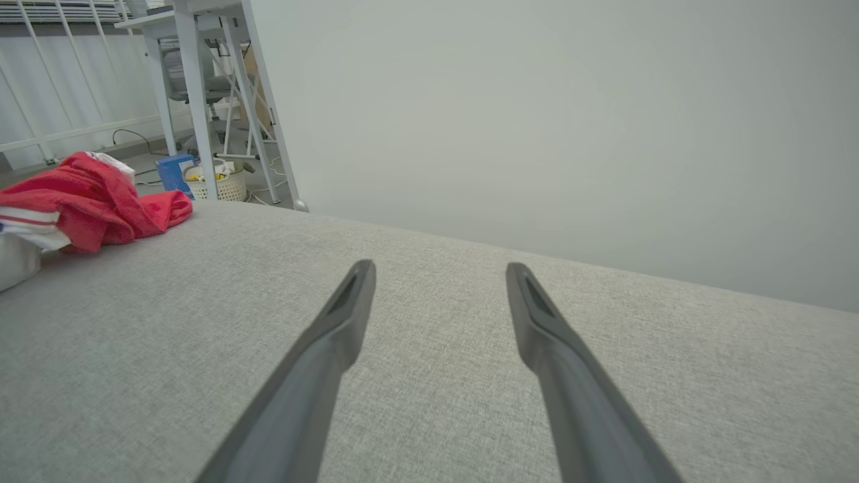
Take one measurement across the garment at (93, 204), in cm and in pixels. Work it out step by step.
True size ≈ 10.1 cm
Edge pixels: (79, 151), (104, 245)
Size in pixels = √((104 - 79)² + (245 - 151)²) = 97 px
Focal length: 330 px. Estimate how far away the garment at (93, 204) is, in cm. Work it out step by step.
Depth = focal length · true size / size in pixels = 330 · 10.1 / 97 = 34.4 cm
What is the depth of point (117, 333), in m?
0.237
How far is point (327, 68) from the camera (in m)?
0.584
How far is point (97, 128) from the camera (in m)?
2.163
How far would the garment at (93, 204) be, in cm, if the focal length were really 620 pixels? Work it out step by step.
Depth = focal length · true size / size in pixels = 620 · 10.1 / 97 = 64.6 cm
